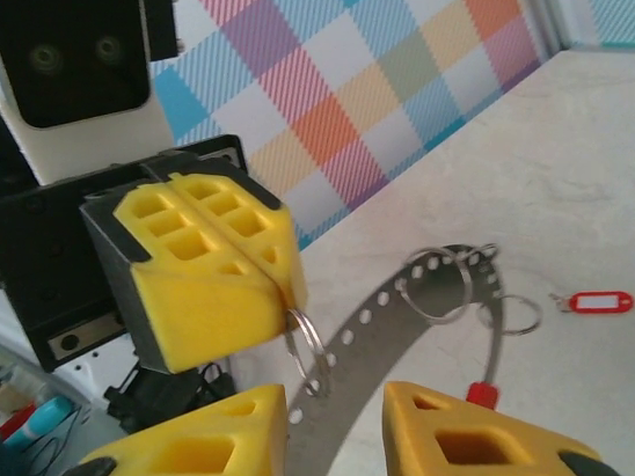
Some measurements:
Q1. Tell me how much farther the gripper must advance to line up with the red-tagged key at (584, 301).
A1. 26.5 cm

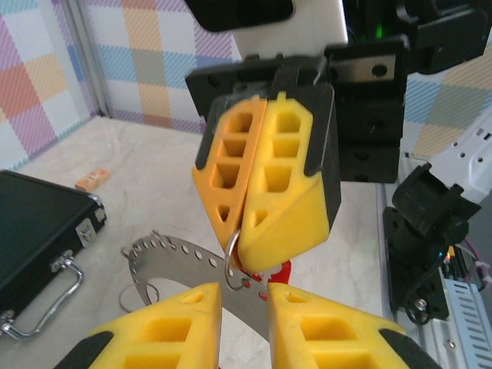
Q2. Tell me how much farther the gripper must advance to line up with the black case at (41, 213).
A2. 30.3 cm

